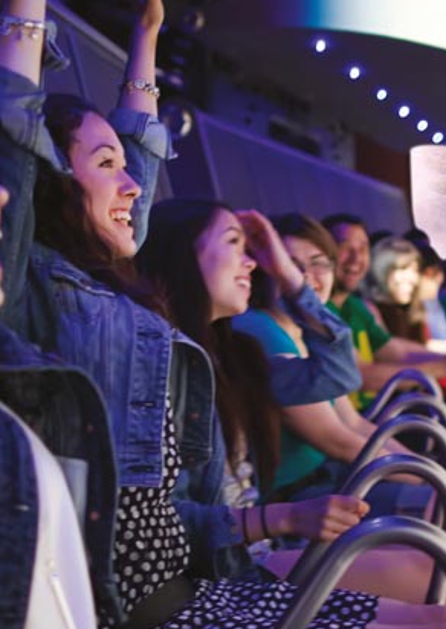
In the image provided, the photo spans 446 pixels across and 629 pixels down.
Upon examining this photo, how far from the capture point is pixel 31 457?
1.00 metres

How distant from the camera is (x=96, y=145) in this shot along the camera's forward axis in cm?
188

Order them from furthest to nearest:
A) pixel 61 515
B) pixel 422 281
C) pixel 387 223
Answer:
pixel 387 223 → pixel 422 281 → pixel 61 515

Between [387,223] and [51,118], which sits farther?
[387,223]

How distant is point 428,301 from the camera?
520 cm

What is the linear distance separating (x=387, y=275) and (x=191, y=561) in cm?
317

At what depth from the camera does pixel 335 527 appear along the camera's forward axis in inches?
66.8

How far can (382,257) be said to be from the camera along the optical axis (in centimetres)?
490

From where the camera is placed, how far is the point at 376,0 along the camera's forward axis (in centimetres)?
799

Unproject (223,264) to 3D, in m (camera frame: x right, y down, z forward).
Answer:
(0.00, -0.10, 2.26)

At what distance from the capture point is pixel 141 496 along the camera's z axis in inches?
62.3

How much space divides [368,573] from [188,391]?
0.62 m

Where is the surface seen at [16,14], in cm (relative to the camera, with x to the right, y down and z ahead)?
(-27, -39, 154)

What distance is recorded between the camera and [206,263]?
2.27 meters

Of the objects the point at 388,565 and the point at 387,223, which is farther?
the point at 387,223

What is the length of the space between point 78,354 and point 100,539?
42 cm

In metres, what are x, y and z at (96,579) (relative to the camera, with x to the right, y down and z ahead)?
(-0.15, 0.31, 1.35)

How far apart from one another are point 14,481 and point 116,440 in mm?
631

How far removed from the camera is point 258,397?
2.48m

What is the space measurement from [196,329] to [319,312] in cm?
71

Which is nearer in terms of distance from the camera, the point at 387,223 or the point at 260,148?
the point at 260,148

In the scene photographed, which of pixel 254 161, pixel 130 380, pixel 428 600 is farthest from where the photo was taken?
pixel 254 161

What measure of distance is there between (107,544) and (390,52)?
7642mm
